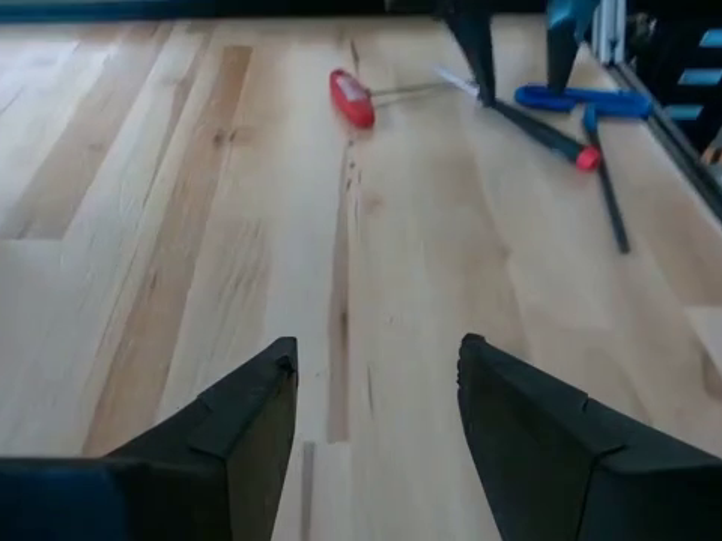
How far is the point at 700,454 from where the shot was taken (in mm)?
62

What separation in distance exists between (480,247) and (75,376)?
227mm

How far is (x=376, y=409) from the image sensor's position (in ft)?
0.727

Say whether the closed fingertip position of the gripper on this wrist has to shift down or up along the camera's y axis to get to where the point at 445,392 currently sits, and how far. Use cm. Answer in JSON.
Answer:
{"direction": "down", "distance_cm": 3.7}

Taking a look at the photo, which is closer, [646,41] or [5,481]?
[5,481]

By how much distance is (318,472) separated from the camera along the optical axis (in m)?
0.202

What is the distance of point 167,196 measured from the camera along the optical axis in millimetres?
317

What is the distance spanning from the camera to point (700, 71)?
555 mm

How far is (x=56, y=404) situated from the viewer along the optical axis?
21.8 centimetres

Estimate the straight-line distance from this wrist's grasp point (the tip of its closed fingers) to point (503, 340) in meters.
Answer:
0.155

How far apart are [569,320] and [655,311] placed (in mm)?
48

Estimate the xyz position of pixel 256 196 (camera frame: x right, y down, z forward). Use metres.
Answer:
(-0.069, -0.049, 0.318)

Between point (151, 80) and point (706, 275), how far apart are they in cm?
43.8

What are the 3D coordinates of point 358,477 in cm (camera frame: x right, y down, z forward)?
(-0.1, 8.6, 20.1)

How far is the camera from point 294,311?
0.257 meters

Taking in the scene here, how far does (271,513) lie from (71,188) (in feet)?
1.038

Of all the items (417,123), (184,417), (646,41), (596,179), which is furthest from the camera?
(646,41)

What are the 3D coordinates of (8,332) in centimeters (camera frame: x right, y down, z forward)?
(-18.4, 3.3, 24.3)

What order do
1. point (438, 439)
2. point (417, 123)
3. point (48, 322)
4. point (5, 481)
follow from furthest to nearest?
point (417, 123), point (48, 322), point (438, 439), point (5, 481)

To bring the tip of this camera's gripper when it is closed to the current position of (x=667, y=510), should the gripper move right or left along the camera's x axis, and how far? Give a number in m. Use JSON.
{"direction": "right", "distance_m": 0.026}

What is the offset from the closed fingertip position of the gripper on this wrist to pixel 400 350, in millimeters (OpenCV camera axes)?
(14, 20, 133)

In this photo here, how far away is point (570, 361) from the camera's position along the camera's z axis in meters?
0.242

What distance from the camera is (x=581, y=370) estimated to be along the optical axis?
0.781ft

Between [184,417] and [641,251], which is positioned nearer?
[184,417]

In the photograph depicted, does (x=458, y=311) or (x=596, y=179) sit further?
(x=596, y=179)

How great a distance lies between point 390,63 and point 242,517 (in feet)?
1.445

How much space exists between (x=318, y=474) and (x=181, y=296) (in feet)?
0.403
